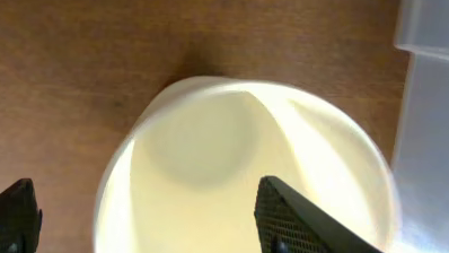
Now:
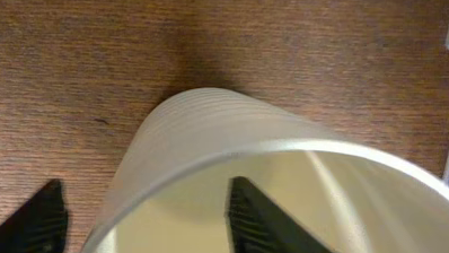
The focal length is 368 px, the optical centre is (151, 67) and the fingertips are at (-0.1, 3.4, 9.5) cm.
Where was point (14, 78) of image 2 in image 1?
[47, 69]
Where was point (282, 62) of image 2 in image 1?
[263, 58]
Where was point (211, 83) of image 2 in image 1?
[206, 73]
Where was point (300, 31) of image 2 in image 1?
[277, 33]
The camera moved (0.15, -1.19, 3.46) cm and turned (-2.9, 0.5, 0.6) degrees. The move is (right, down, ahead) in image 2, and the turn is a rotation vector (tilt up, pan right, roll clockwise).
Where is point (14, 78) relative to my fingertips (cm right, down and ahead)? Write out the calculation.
Same point in image 1: (47, 69)
Lens distortion: small
Corrected for the turn = (47, 69) rotated by (2.9, -0.5, -0.6) degrees = (43, 51)
Disparity in x = 43 − 14 = 29 px
Pixels from centre = 43 − 151 = -108 px
Depth = (focal length × move right − pixels from centre × move ahead) ÷ disparity = (368 × 0.15 − (-108) × 3.46) ÷ 29 = (55.2 − (-373.68)) ÷ 29 = 428.88 ÷ 29 = 14.8 cm
Right of the camera = (x − centre x) × depth ÷ focal length = (14 − 151) × 14.8 ÷ 368 = -5.5 cm
Down from the camera = (y − centre y) × depth ÷ focal length = (78 − 67) × 14.8 ÷ 368 = 0.4 cm
Offset = (right, down, depth) − fingertips = (-5.5, 0.4, 14.8) − (-0.1, 3.4, 9.5) = (-5.4, -3.0, 5.3) cm
If I closed now, would that point be between the fingertips? no
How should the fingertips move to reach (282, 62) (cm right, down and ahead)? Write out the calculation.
Same point in image 1: (263, 58)
Lens distortion: small
Corrected for the turn = (263, 58) rotated by (2.9, -0.5, -0.6) degrees = (260, 38)
Disparity in y = 38 − 62 = -24 px
Pixels from centre = 38 − 67 = -29 px
Depth = (focal length × move down − pixels from centre × move ahead) ÷ disparity = (368 × (-1.19) − (-29) × 3.46) ÷ (-24) = (-437.92 − (-100.34)) ÷ (-24) = -337.58 ÷ (-24) = 14.1 cm
Right of the camera = (x − centre x) × depth ÷ focal length = (282 − 151) × 14.1 ÷ 368 = 5.0 cm
Down from the camera = (y − centre y) × depth ÷ focal length = (62 − 67) × 14.1 ÷ 368 = -0.2 cm
Offset = (right, down, depth) − fingertips = (5.0, -0.2, 14.1) − (-0.1, 3.4, 9.5) = (5.1, -3.6, 4.6) cm
If I closed now, would that point be between the fingertips? no
